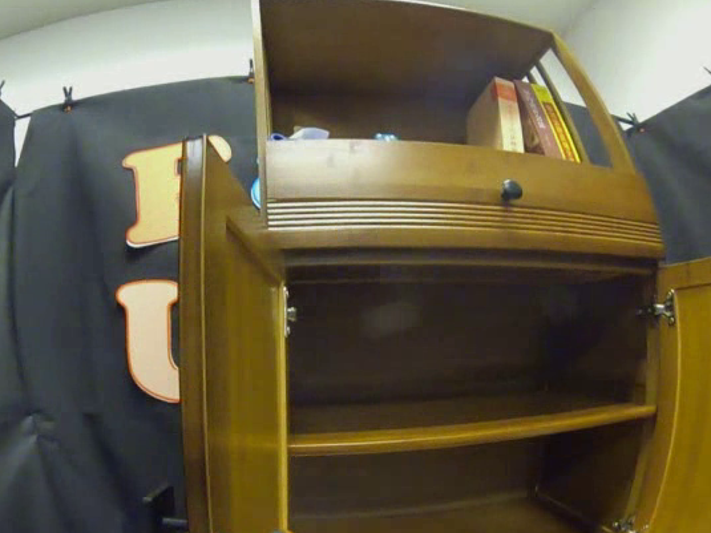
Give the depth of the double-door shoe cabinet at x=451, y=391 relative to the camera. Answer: Around 792 millimetres
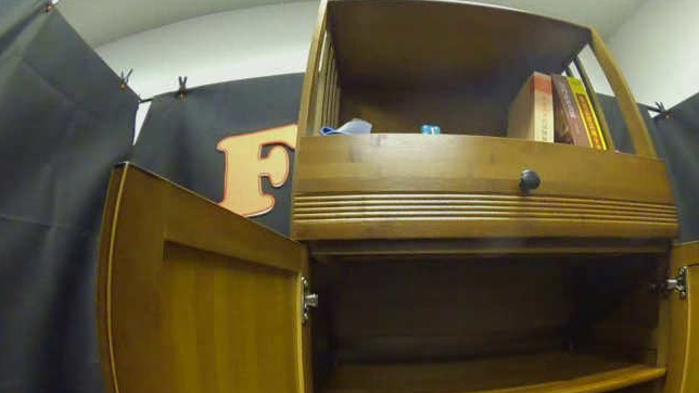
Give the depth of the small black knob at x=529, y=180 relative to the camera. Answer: Around 395 millimetres
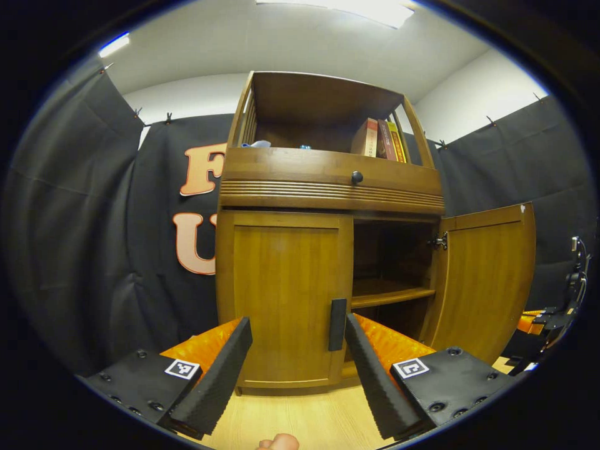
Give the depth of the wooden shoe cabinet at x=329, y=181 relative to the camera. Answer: Around 421 millimetres
